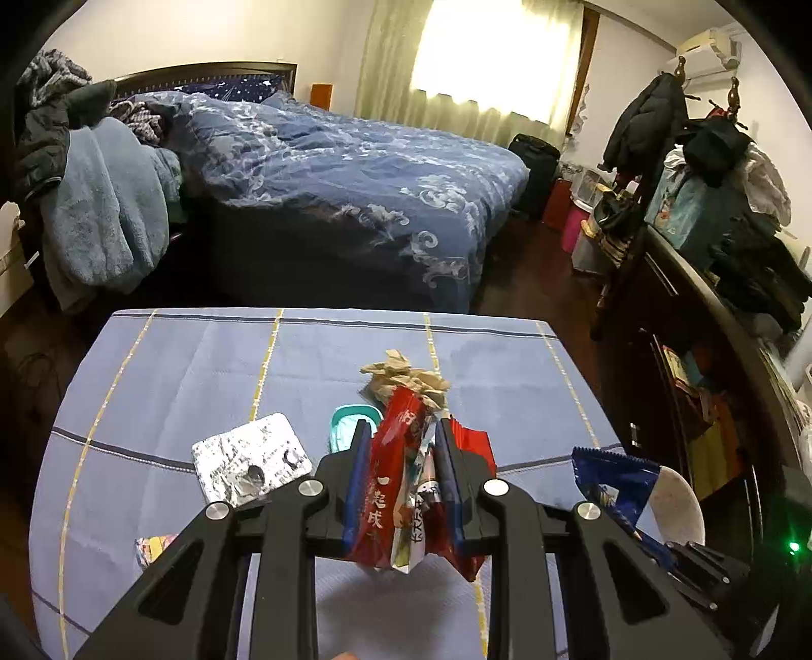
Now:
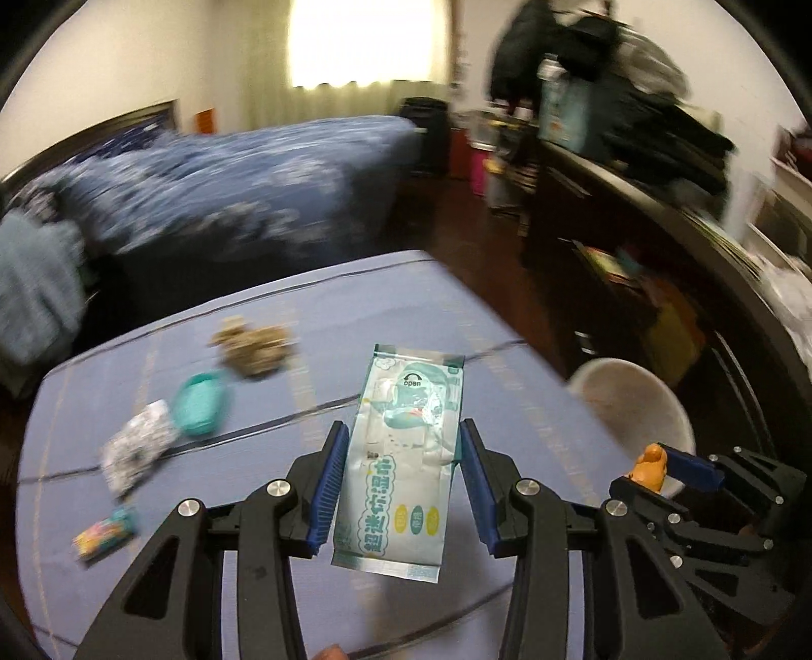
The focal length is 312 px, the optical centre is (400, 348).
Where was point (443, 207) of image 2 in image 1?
[530, 254]
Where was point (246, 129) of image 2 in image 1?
[359, 115]
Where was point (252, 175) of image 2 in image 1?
[388, 178]
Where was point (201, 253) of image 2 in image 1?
[321, 240]
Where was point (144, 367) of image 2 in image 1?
[259, 362]
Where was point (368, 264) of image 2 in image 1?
[511, 326]
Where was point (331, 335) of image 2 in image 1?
[479, 397]
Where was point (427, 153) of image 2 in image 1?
[527, 194]
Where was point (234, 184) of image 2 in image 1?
[372, 181]
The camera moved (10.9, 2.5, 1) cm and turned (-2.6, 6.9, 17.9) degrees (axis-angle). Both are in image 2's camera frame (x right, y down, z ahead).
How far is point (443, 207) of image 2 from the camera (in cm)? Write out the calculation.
Same point in image 1: (530, 254)
Lens distortion: too large to triangulate
Estimated depth ~ 191.2 cm
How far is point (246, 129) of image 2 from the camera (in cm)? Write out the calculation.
Same point in image 1: (359, 115)
Lens distortion: too large to triangulate
Estimated depth ~ 231.8 cm
